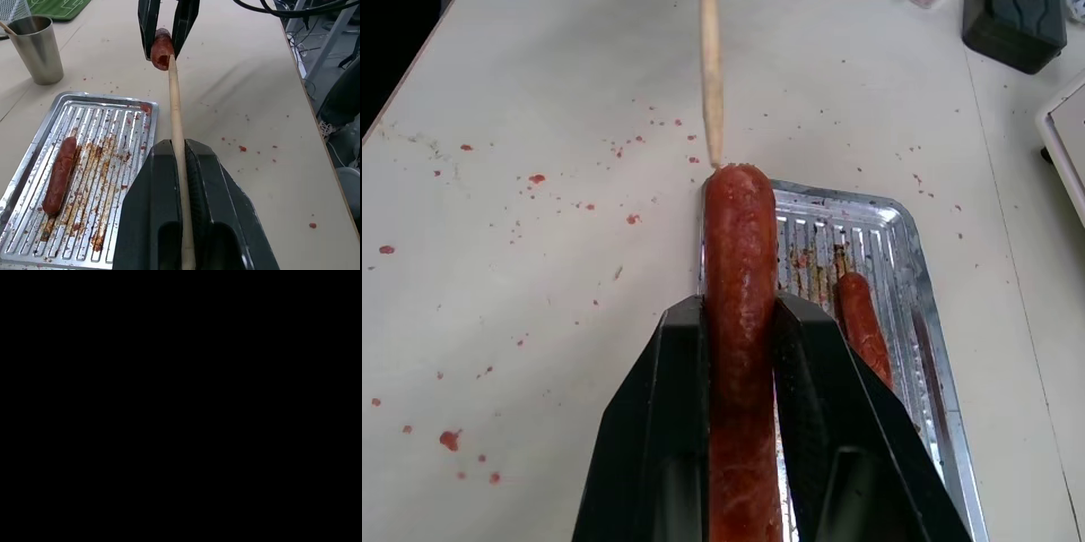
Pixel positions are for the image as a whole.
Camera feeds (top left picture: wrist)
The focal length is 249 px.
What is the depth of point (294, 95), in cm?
35.6
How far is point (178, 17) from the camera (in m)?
0.164
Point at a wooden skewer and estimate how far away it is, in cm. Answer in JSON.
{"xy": [175, 113], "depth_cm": 11.2}
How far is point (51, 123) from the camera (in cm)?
31.3
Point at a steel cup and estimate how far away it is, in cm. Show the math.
Pixel: (38, 49)
Edges: (20, 55), (57, 46)
Size in the image = √((57 - 20)² + (55 - 46)²) = 38 px
Actual size ≈ 5.2 cm
Distance from the camera = focal length × actual size / size in the image = 249 × 5.2 / 38 = 34.1 cm
